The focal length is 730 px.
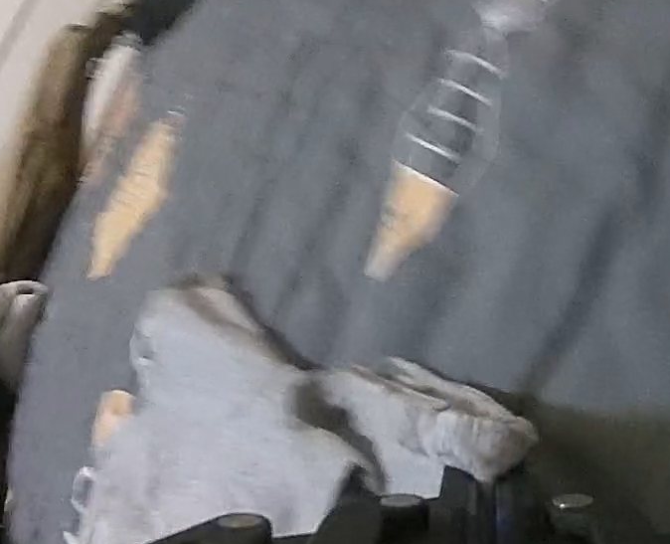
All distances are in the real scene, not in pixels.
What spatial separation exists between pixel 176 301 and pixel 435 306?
178mm

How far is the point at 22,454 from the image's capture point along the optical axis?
0.92 m

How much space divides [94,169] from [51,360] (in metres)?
0.46

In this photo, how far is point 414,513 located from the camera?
0.10 meters

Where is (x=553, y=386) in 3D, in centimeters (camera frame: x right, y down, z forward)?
(5.5, 2.9, 18.2)

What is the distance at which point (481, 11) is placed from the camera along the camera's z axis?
29.1 centimetres

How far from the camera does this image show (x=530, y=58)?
0.808 feet

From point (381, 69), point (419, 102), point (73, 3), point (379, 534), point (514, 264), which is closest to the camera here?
point (379, 534)

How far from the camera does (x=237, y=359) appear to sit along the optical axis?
1.047 feet

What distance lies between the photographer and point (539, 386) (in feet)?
0.61

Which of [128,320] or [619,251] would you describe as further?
[128,320]

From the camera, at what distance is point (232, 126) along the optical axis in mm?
555

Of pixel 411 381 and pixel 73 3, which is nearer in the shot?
pixel 411 381

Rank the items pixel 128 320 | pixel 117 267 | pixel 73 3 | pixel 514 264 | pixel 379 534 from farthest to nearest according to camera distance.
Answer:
pixel 73 3 → pixel 117 267 → pixel 128 320 → pixel 514 264 → pixel 379 534

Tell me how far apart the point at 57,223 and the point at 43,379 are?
53.0 cm

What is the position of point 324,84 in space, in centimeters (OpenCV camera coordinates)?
(-0.8, -10.8, 41.9)

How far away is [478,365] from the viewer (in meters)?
0.21

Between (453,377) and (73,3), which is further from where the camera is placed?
(73,3)

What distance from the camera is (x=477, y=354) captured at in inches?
8.41

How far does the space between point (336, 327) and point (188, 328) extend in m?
0.10

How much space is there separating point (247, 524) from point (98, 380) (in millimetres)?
577

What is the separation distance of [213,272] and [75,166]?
3.543 ft

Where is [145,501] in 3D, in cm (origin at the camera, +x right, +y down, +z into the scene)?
(-10.9, 12.4, 38.8)
